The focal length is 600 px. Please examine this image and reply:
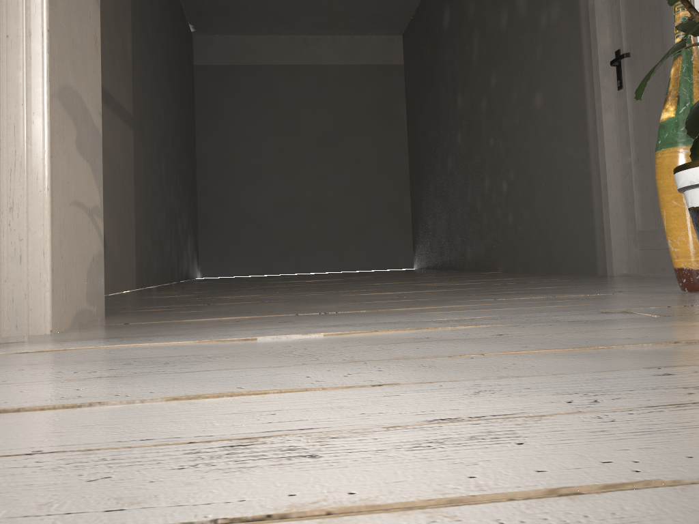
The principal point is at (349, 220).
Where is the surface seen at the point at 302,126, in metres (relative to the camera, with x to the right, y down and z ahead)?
(-0.58, -1.18, 7.55)

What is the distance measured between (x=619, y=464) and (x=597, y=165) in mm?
3113

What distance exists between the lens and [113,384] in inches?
28.1

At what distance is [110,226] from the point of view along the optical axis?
347 cm

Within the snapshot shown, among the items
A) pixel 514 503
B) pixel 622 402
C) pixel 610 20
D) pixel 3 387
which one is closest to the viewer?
pixel 514 503

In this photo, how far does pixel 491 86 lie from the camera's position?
15.4 feet

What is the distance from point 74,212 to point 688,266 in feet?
5.52

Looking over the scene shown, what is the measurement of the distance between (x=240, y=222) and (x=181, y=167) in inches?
54.6

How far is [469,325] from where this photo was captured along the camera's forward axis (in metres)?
1.16

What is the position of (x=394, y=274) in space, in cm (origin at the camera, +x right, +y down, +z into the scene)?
(39, 46, 521)

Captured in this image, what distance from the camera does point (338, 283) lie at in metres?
3.66

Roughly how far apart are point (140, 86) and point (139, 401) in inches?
164

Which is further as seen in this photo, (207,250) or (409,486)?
(207,250)

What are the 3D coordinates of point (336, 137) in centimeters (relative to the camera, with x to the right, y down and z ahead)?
(-17, -105, 759)

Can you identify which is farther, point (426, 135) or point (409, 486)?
point (426, 135)

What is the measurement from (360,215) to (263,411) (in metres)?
7.00

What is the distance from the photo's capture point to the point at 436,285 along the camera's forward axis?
2.90 m

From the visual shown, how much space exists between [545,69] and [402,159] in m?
3.97

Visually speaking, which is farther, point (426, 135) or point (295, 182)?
point (295, 182)

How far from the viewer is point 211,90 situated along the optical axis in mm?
7445

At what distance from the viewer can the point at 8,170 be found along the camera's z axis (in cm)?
135

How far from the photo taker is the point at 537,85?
386 centimetres

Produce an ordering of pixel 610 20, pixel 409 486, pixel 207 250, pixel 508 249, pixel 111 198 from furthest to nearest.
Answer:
pixel 207 250 → pixel 508 249 → pixel 111 198 → pixel 610 20 → pixel 409 486
